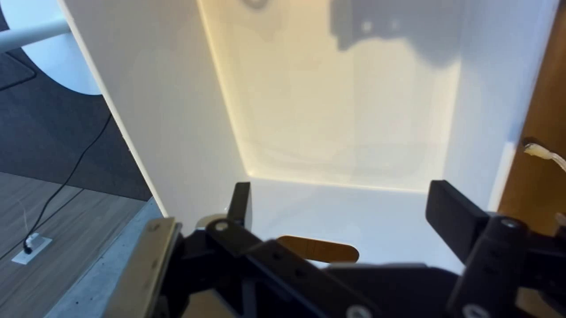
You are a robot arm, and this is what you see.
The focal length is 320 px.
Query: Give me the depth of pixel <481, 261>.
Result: 0.089 metres
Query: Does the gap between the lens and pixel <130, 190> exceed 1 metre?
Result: Yes
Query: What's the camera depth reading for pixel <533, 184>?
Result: 0.363 metres
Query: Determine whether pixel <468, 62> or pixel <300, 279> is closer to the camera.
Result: Pixel <300, 279>
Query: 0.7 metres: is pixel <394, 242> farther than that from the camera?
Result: No
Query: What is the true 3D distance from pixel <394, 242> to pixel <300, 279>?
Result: 0.311 metres
